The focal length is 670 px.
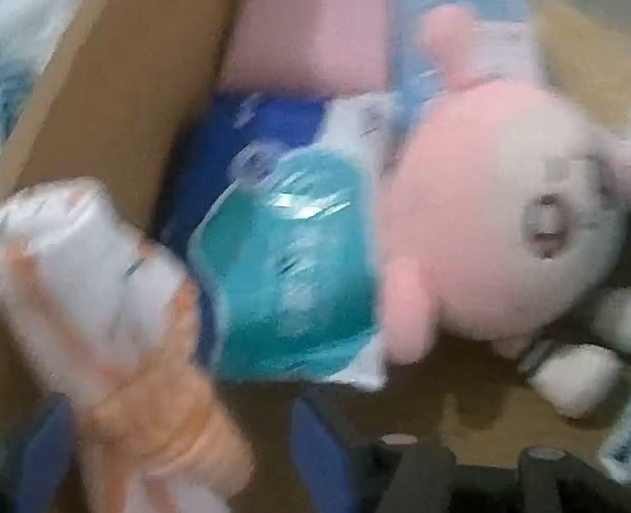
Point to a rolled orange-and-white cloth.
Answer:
[116,332]

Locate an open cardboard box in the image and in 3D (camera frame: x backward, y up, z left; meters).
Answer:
(80, 80), at (-0.210, 0.060, 0.077)

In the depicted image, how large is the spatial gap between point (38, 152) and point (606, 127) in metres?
0.231

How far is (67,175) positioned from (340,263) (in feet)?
0.330

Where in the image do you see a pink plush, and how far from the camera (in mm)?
(485, 206), 221 mm

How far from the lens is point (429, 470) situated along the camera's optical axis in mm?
89

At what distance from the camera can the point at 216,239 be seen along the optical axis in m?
0.261

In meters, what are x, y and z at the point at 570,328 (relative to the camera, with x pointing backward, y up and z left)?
(-0.255, -0.028, -0.103)

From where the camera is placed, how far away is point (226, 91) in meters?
0.319

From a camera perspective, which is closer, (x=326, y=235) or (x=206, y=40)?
(x=326, y=235)

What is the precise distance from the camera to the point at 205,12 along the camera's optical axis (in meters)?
0.310

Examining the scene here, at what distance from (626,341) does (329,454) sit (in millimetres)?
184

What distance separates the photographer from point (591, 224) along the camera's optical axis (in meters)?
0.222

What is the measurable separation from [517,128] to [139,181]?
143 millimetres

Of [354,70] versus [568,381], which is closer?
[568,381]

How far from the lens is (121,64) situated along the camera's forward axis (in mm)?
237

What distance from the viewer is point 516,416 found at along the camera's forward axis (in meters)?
0.247

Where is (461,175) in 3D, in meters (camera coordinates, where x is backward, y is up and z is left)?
(-0.227, 0.028, -0.051)

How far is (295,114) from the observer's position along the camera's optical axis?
0.948 ft
